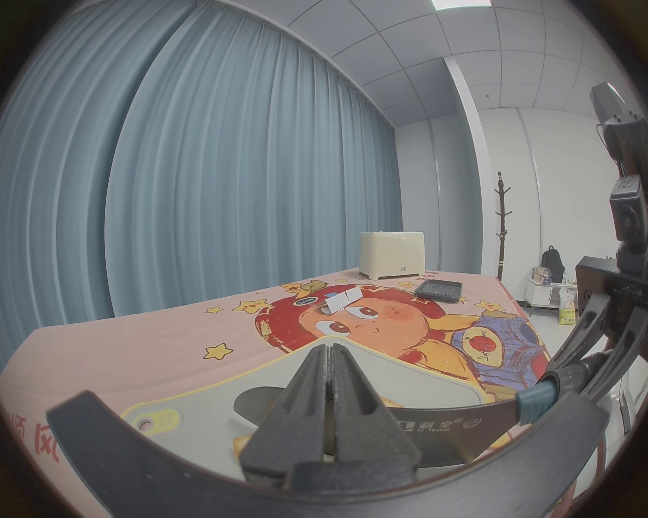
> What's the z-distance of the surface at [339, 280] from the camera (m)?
0.570 m
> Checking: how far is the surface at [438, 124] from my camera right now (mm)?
1987 mm
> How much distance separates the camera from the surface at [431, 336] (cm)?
21.0 cm
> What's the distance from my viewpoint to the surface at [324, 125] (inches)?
51.7 in
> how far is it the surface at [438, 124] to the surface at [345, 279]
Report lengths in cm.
307.3 cm
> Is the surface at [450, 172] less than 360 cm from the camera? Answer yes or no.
yes
